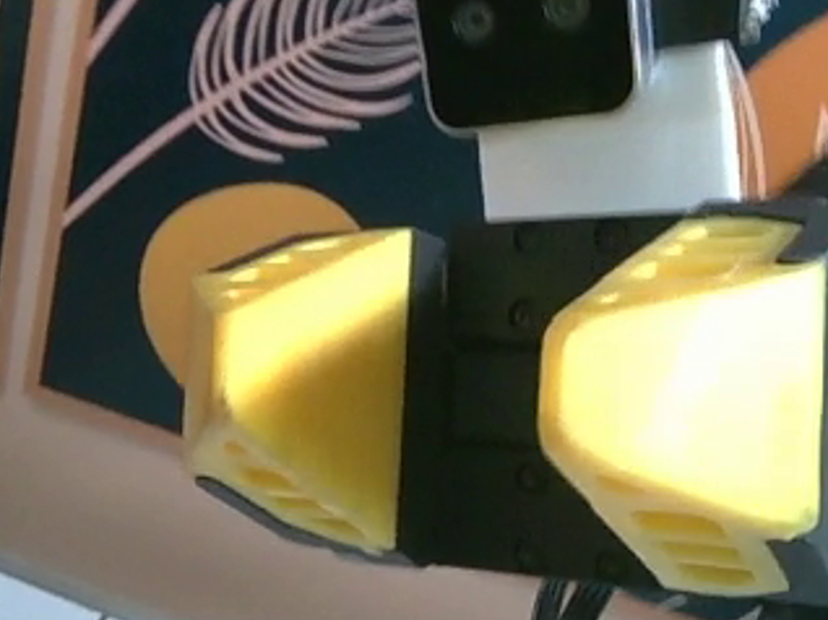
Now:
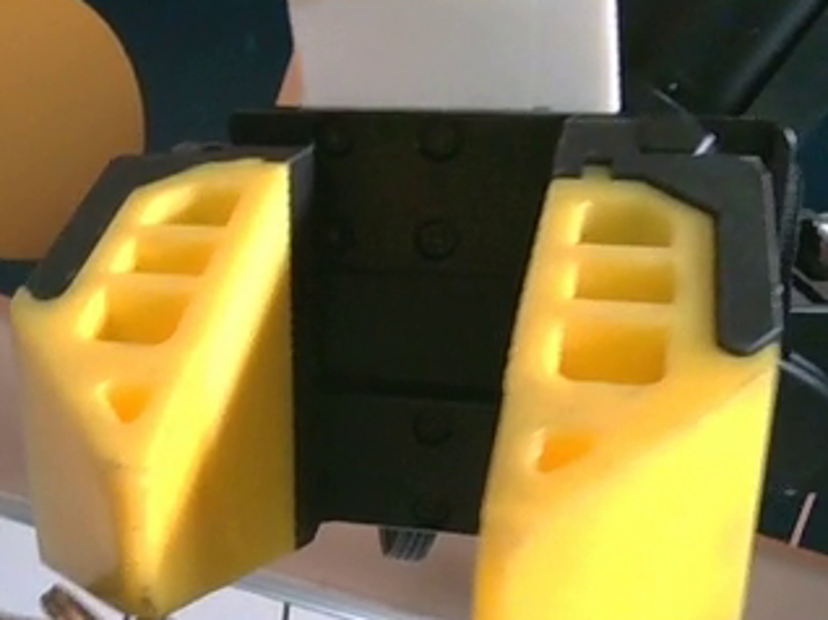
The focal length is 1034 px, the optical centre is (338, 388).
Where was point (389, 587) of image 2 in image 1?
out of view
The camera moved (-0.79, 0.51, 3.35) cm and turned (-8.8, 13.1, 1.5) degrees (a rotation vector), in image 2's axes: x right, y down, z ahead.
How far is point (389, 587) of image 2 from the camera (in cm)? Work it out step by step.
Match in image 1: out of view, so can't triangulate
Depth ~ 77.8 cm
